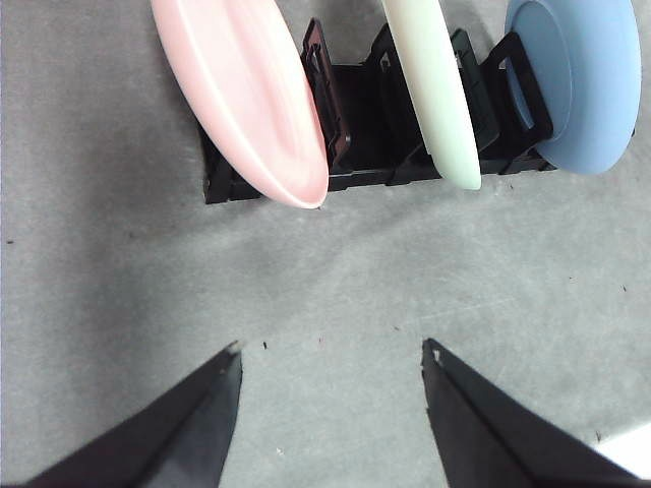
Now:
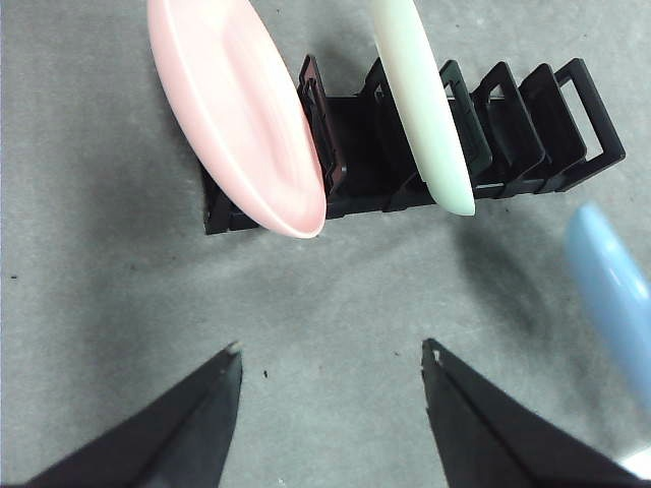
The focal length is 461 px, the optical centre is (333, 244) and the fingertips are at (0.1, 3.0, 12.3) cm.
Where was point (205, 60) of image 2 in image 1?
[207, 20]
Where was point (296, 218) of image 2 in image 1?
[298, 187]
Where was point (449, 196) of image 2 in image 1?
[454, 169]
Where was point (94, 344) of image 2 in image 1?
[92, 311]
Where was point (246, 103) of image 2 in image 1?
[248, 68]
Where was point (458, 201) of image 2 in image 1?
[463, 174]
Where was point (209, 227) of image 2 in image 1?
[208, 196]
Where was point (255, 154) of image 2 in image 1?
[257, 120]
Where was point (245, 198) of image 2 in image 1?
[247, 164]
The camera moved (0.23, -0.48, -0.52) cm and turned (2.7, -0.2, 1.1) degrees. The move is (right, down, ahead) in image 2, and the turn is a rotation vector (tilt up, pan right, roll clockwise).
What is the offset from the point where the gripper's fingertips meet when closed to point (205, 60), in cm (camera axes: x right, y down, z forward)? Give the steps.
Same point in image 1: (207, 20)
Lens distortion: small
Corrected for the turn = (207, 20) rotated by (-2.7, 0.2, -1.1) degrees = (207, 49)
Shift in y = 49 − 60 = -11 px
Pixels from centre = 49 − 244 = -195 px
Depth = (focal length × move down − pixels from centre × move ahead) ÷ shift = (461 × (-0.48) − (-195) × (-0.52)) ÷ (-11) = (-221.28 − 101.4) ÷ (-11) = -322.68 ÷ (-11) = 29.3 cm
Right of the camera ≈ -8.0 cm
Down from the camera ≈ -11.6 cm
Offset = (right, down, depth) − fingertips = (-8.0, -11.6, 29.3) − (0.1, 3.0, 12.3) = (-8.1, -14.6, 17.0) cm
Would the fingertips close on that exact spot? no
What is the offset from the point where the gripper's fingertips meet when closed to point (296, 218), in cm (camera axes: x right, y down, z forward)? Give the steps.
Same point in image 1: (298, 187)
Lens distortion: small
Corrected for the turn = (298, 187) rotated by (-2.7, 0.2, -1.1) degrees = (299, 210)
Shift in y = 210 − 218 = -8 px, too small to triangulate
Estimated depth ≈ 31.8 cm
Right of the camera = (x − centre x) × depth ÷ focal length = (296 − 333) × 31.8 ÷ 461 = -2.6 cm
Down from the camera = (y − centre y) × depth ÷ focal length = (218 − 244) × 31.8 ÷ 461 = -1.8 cm
Offset = (right, down, depth) − fingertips = (-2.6, -1.8, 31.8) − (0.1, 3.0, 12.3) = (-2.7, -4.8, 19.5) cm
Would the fingertips close on that exact spot? no
